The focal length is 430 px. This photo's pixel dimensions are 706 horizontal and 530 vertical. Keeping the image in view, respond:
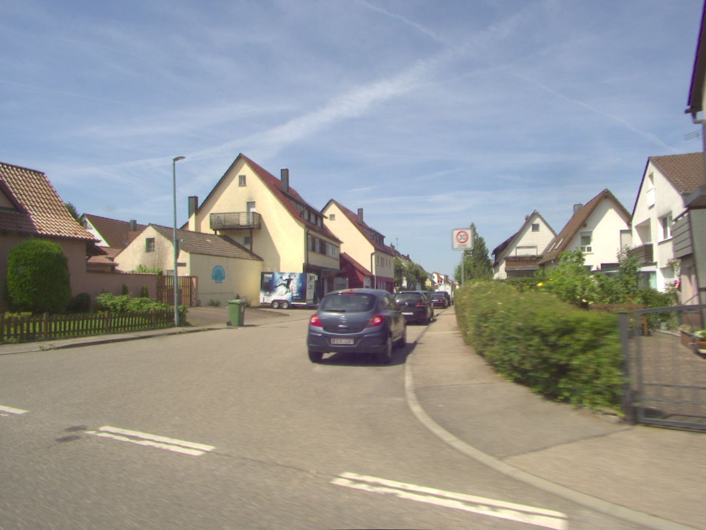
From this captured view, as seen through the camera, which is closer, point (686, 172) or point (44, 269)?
point (44, 269)

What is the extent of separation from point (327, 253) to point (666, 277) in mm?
28820

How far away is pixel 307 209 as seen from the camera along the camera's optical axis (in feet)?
130

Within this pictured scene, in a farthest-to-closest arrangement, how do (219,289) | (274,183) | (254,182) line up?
(274,183) > (254,182) > (219,289)

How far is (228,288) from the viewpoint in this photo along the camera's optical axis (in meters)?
31.5

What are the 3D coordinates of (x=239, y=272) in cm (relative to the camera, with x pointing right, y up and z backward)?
(-839, -52, -3283)

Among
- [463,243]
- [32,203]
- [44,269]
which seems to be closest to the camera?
[463,243]

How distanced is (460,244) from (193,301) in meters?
19.0

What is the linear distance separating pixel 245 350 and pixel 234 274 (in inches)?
865

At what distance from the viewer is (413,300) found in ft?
63.2

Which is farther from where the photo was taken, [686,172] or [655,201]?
[655,201]

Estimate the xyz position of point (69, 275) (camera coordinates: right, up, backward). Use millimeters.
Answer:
(-11119, -397, -17721)

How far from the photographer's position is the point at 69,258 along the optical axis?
1793 centimetres

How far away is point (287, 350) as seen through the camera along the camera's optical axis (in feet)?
35.7

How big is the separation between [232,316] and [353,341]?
11.5 m

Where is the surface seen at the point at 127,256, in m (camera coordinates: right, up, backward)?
(-15.22, 0.54, -30.33)

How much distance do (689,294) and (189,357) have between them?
14437 mm

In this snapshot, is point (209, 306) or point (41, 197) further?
point (209, 306)

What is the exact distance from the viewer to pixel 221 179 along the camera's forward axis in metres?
36.5

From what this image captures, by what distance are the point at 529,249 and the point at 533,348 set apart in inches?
1691

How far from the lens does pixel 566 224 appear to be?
43.5m

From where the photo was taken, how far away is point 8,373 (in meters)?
7.98

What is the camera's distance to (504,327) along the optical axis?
236 inches
